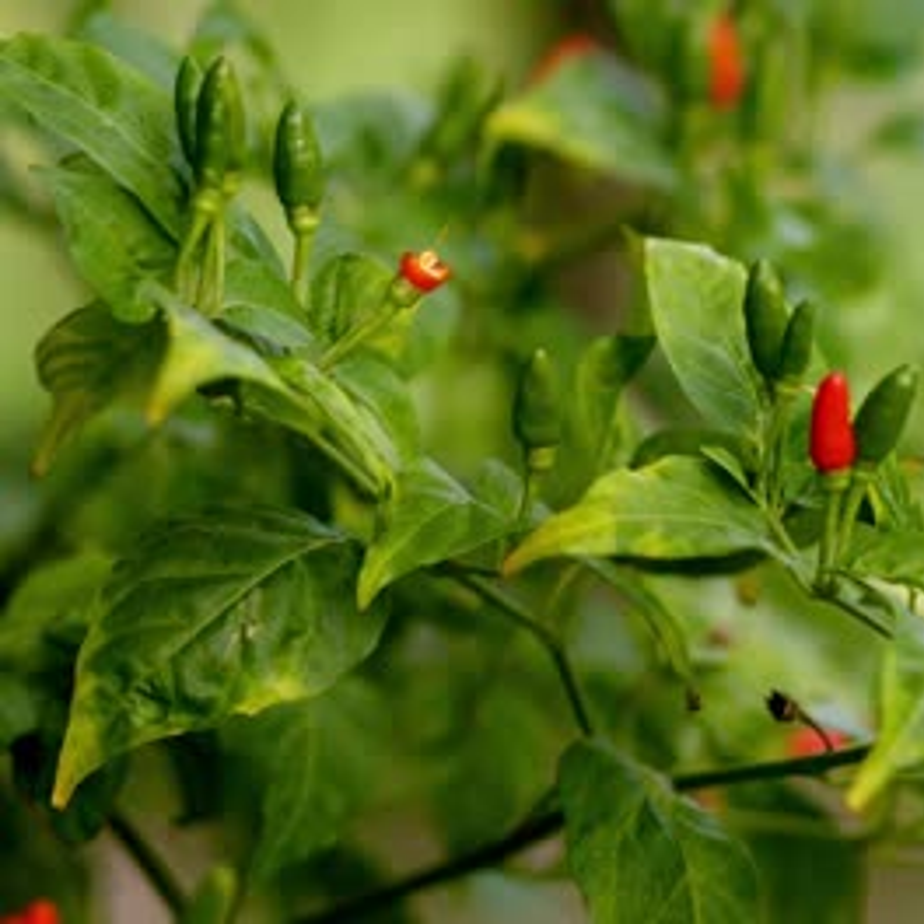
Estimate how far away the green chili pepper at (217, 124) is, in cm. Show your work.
Edge pixels: (220, 56), (220, 193)
Physical size ~ 2.6 cm
Apparent size = 193 - 56 = 137 px
Focal length ~ 7170 px
Depth = focal length * physical size / apparent size = 7170 * 2.6 / 137 = 136.1 cm
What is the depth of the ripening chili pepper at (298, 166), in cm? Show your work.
Edge pixels: (298, 102), (298, 234)
Physical size ~ 2.6 cm
Apparent size = 234 - 102 = 132 px
Depth = focal length * physical size / apparent size = 7170 * 2.6 / 132 = 141.2 cm
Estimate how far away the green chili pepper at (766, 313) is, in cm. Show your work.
Edge pixels: (766, 261), (766, 380)
Physical size ~ 2.3 cm
Apparent size = 380 - 261 = 119 px
Depth = focal length * physical size / apparent size = 7170 * 2.3 / 119 = 138.6 cm
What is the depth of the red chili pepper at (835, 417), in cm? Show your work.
Edge pixels: (832, 371), (832, 475)
Physical size ~ 2.0 cm
Apparent size = 475 - 371 = 104 px
Depth = focal length * physical size / apparent size = 7170 * 2.0 / 104 = 137.9 cm
